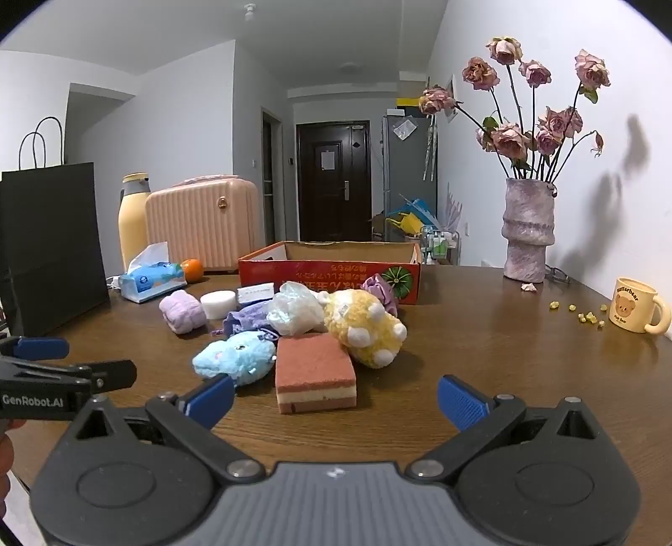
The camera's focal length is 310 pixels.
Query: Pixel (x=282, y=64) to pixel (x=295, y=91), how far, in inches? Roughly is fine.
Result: 39 in
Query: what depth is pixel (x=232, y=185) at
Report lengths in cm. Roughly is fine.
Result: 67 cm.
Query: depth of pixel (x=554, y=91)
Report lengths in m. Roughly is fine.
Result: The depth is 0.62 m.
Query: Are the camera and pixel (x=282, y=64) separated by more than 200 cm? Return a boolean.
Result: true
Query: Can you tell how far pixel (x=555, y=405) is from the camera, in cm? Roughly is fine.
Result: It's 24 cm away.
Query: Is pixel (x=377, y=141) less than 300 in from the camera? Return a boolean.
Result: true
